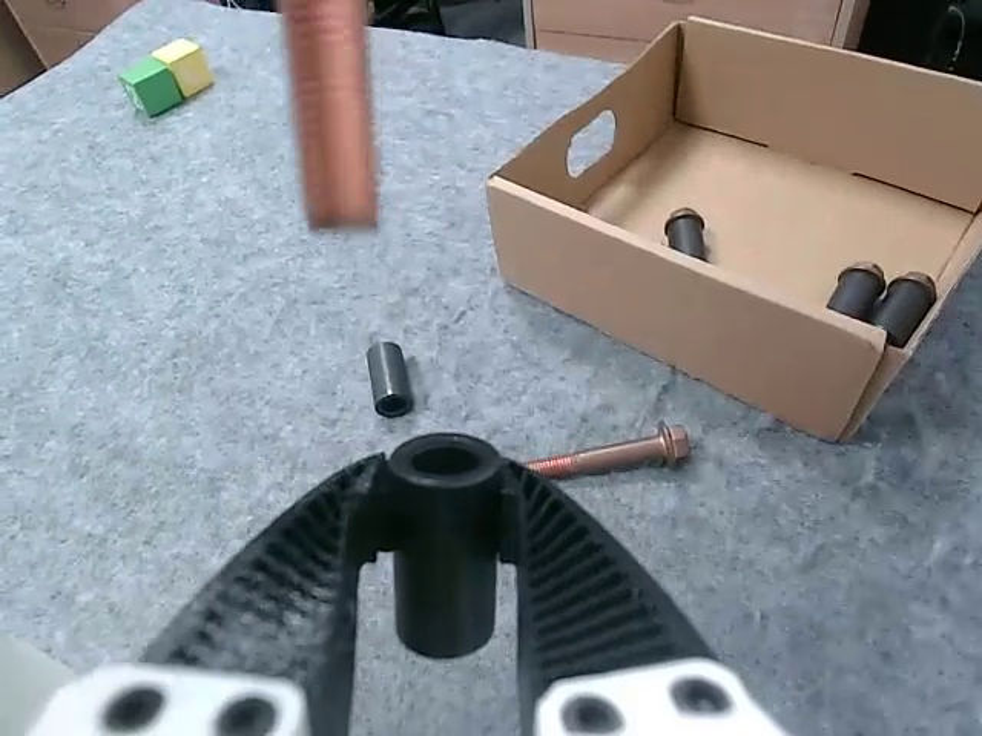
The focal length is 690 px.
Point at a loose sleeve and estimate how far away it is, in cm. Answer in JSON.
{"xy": [390, 377], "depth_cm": 31.2}
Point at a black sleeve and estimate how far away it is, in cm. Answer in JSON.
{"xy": [447, 551], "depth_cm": 12.1}
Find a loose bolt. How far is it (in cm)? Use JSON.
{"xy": [608, 453], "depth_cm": 28.2}
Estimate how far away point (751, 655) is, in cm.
23.4
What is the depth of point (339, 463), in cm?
30.1
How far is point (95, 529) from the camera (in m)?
0.301
